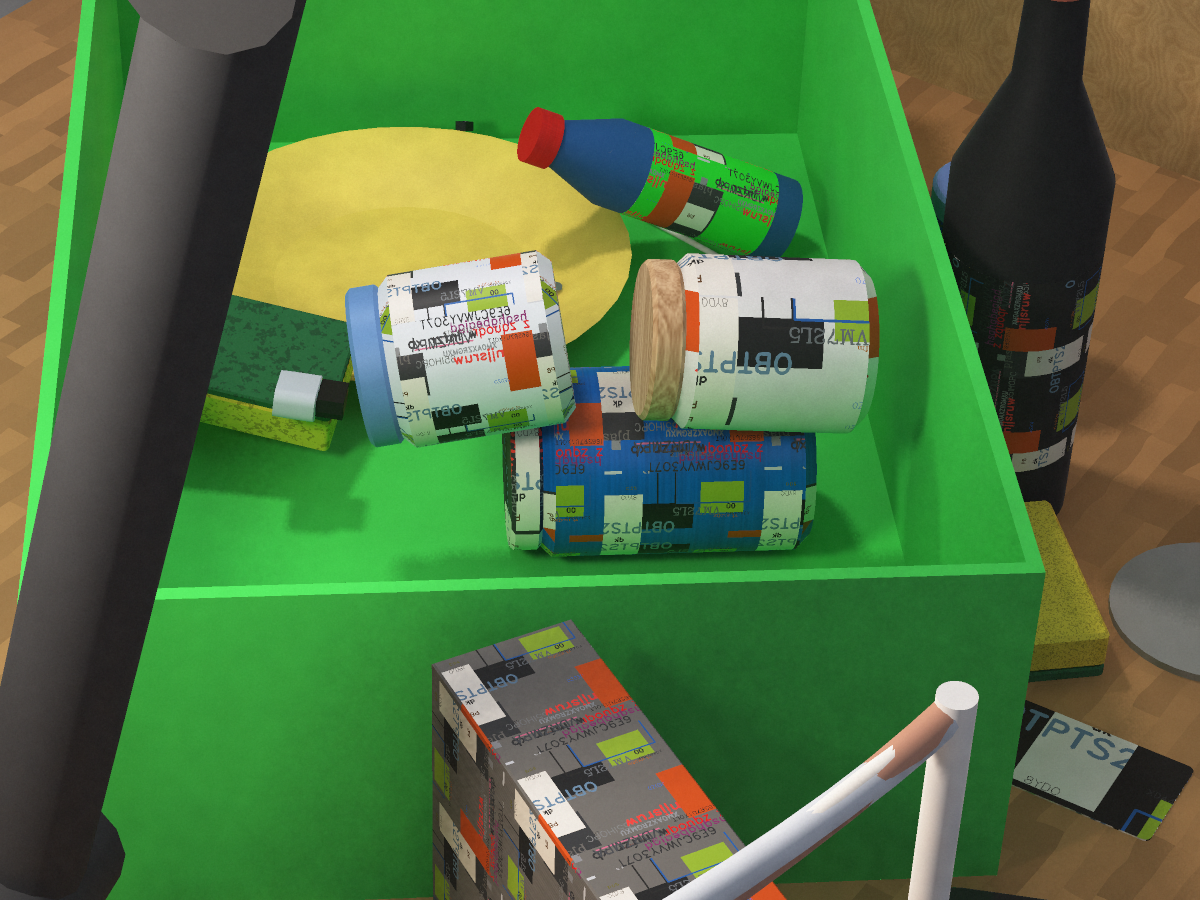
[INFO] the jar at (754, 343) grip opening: 8 cm
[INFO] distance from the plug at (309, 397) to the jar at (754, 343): 23 cm
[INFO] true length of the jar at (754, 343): 12 cm
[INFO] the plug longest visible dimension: 3 cm
